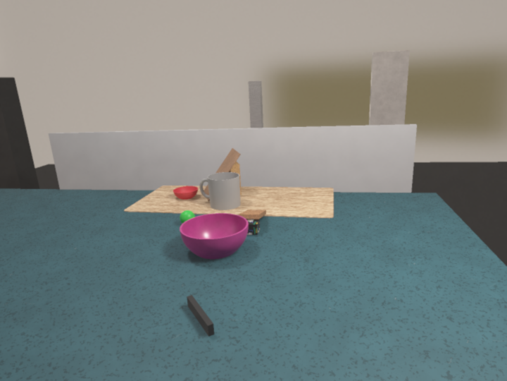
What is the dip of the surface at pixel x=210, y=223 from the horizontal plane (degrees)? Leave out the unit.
74

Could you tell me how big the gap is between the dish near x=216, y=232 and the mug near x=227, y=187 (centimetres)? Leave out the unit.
18

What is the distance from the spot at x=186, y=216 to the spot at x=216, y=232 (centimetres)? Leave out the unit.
12

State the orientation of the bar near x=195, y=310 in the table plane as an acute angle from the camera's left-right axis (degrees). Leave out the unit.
60

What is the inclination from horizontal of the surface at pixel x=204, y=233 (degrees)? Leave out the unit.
55

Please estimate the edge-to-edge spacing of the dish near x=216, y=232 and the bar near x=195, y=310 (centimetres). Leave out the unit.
14

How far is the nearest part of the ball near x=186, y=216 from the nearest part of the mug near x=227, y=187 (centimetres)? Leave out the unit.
10

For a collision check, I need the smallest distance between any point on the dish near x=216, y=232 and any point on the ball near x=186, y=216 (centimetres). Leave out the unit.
9

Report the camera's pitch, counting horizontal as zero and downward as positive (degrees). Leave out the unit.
17

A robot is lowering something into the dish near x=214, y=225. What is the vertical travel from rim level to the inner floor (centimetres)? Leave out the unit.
6

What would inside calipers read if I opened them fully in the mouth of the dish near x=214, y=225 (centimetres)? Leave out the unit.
14

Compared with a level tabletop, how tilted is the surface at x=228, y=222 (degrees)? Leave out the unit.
74

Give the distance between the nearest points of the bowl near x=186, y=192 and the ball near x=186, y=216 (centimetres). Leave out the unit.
17

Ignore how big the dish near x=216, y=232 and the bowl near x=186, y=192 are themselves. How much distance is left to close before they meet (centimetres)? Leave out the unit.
29

